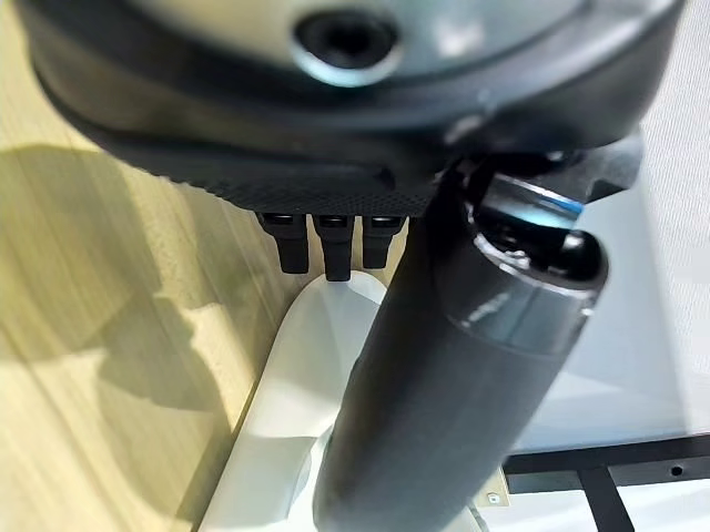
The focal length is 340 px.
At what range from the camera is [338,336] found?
17.7 cm

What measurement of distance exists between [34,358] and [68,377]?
0.037 feet

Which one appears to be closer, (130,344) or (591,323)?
(130,344)

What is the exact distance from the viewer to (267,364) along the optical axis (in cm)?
18.2

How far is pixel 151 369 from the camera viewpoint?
5.16 inches

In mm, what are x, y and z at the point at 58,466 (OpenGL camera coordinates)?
(-92, -56, -99)

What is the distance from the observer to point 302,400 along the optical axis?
0.161 m

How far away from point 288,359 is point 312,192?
0.127 metres

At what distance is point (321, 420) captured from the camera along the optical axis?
15.6 cm

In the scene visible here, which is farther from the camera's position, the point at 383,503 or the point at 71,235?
the point at 71,235

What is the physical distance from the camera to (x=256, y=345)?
0.185 metres

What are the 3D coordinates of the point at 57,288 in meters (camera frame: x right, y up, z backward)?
(-0.099, -0.003, -0.107)

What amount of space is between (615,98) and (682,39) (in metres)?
0.248

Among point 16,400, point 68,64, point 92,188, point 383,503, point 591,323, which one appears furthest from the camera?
point 591,323

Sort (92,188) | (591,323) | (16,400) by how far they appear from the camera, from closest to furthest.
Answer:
(16,400) < (92,188) < (591,323)

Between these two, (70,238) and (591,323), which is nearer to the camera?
(70,238)

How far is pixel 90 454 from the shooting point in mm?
107

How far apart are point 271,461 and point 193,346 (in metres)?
0.061

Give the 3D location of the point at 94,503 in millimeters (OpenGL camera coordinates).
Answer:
(-87, -71, -105)

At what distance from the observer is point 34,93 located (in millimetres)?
111

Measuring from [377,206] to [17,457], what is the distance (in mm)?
119

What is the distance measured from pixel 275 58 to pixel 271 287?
0.175 metres

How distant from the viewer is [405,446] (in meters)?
0.060
